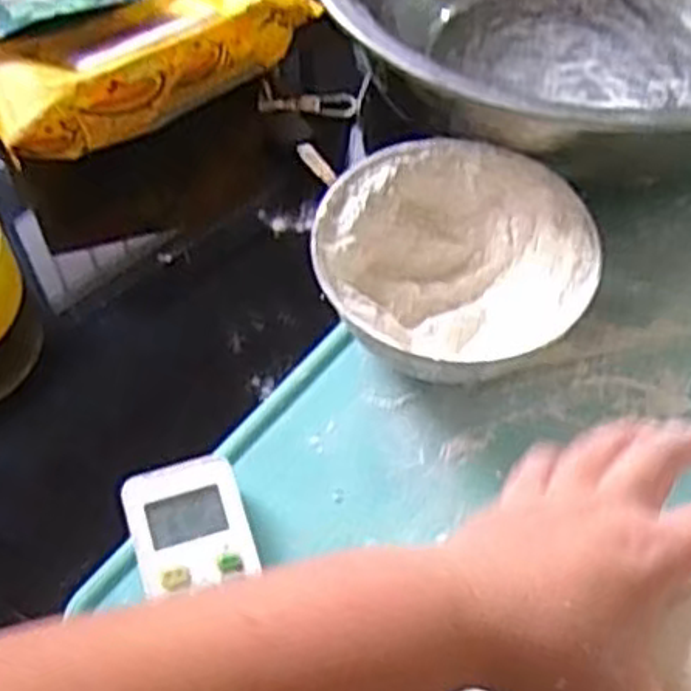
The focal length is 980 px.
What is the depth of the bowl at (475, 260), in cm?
52.5
